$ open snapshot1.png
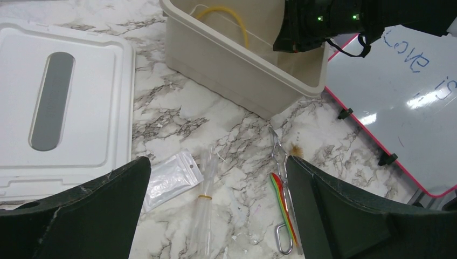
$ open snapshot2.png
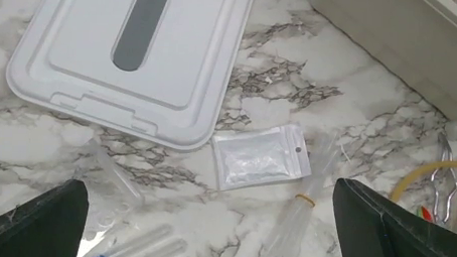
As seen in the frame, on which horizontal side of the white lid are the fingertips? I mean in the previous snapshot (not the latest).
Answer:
Right.
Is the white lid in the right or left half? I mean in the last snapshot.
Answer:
Left.
